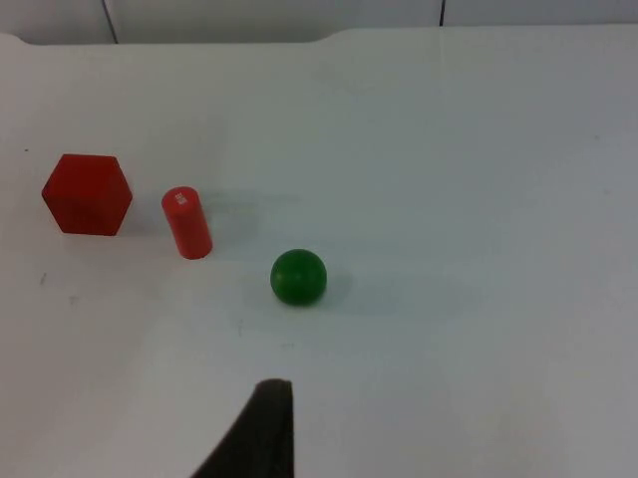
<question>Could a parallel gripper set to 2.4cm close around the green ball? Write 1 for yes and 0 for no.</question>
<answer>0</answer>
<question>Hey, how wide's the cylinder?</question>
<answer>around 2.8cm</answer>
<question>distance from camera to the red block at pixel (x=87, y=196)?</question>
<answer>around 49.5cm</answer>
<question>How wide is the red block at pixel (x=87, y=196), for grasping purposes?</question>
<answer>around 7.4cm</answer>
